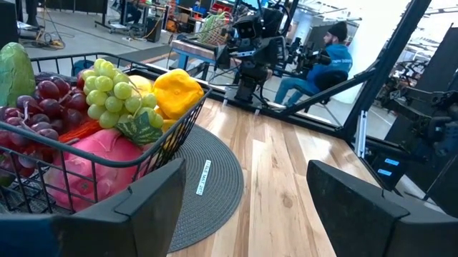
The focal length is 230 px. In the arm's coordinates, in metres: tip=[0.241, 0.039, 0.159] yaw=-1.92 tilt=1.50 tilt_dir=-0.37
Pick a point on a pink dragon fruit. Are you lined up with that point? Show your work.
Pink dragon fruit: at (113, 146)
Going straight down, the gripper lands: below the picture
Gap right in the picture ~ -0.118 m
Gap up in the picture ~ 0.127 m
Picture right, in the arm's axes = (cos(yaw), sin(yaw)) = (cos(-1.92), sin(-1.92)) = (-0.342, -0.940)
Picture up, in the arm's axes = (-sin(yaw), cos(yaw)) = (0.940, -0.342)
Move = gap right * picture right + gap up * picture up = -0.118 * (-0.342, -0.940) + 0.127 * (0.940, -0.342) = (0.160, 0.067) m
New position = tip + move = (0.241, 0.039) + (0.160, 0.067) = (0.401, 0.106) m
Distance to move = sqrt(0.160**2 + 0.067**2) = 0.173 m
Lined up (within 0.02 m)? 0.173 >= 0.02, so no
